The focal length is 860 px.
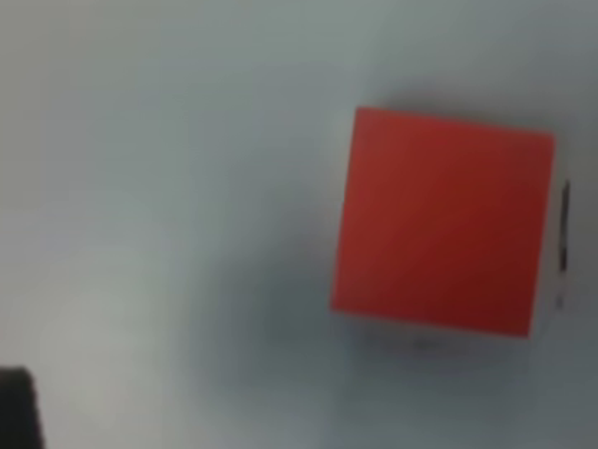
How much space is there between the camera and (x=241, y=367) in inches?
7.71

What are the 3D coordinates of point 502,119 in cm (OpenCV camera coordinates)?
(4.6, -2.4, 19.3)

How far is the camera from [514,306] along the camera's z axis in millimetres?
154

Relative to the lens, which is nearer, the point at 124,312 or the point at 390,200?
the point at 390,200

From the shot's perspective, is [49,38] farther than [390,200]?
Yes

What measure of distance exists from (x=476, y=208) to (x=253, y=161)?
2.38 inches

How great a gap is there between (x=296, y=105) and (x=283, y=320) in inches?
1.91

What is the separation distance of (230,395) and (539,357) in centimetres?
6.9

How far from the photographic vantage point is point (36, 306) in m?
0.198

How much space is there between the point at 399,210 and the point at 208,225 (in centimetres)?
5.7

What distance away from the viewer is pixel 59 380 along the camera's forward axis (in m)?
0.198

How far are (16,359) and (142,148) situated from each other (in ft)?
0.179

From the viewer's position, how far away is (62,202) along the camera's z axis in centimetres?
19.8

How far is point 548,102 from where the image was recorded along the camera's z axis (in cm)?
19.2

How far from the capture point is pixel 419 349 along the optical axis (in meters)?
0.193

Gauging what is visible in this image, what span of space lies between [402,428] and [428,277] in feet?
0.174

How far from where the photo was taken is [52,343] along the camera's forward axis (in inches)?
7.80

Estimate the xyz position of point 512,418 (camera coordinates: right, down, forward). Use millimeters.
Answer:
(47, 43, 192)

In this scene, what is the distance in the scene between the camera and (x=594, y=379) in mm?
191

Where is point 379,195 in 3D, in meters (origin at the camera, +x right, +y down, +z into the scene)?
(0.014, -0.005, 0.154)

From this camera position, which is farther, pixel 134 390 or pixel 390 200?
pixel 134 390
